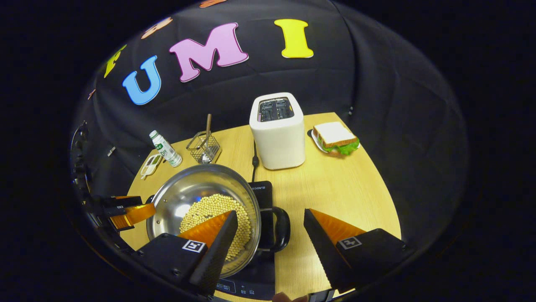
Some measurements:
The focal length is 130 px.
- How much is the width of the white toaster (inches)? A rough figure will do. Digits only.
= 4
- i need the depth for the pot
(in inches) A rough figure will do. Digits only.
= 10
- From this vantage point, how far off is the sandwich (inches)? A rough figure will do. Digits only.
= 13
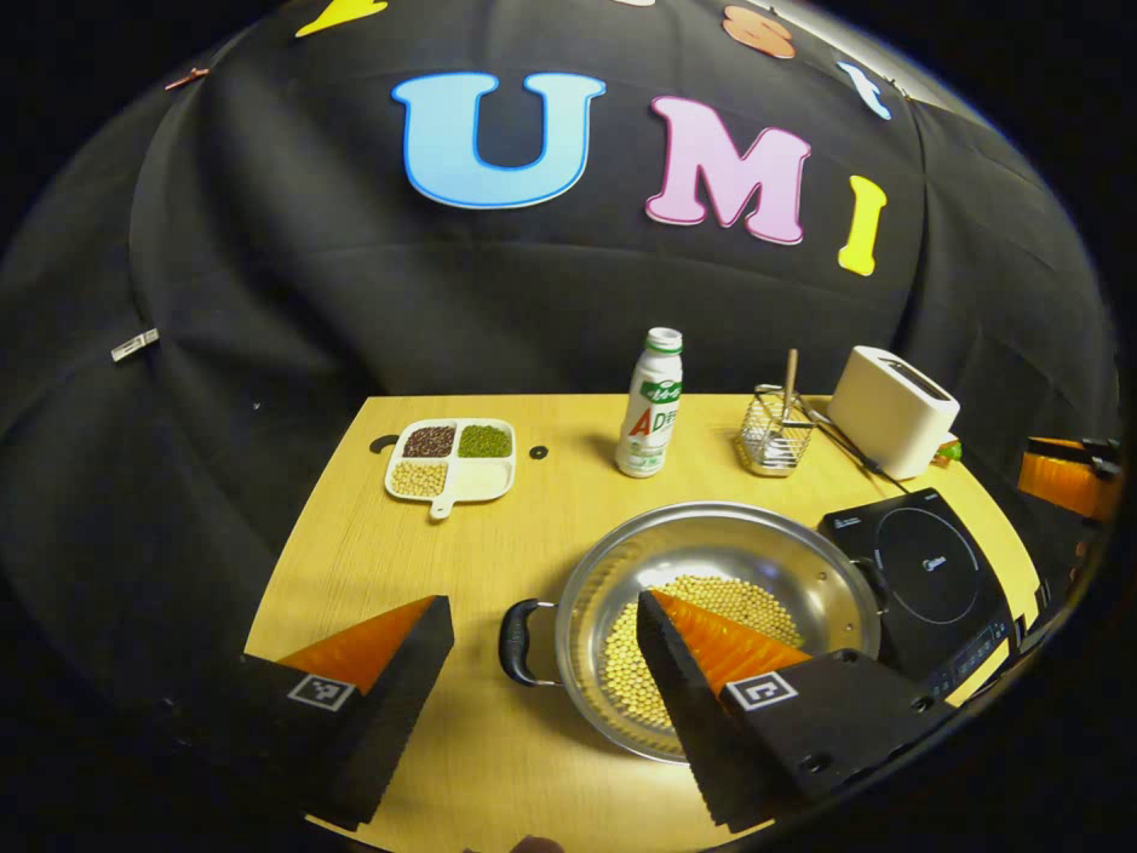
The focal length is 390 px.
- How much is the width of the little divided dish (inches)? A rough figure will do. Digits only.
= 6
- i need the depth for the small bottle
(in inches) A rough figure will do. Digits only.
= 16
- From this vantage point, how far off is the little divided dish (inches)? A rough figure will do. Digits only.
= 19
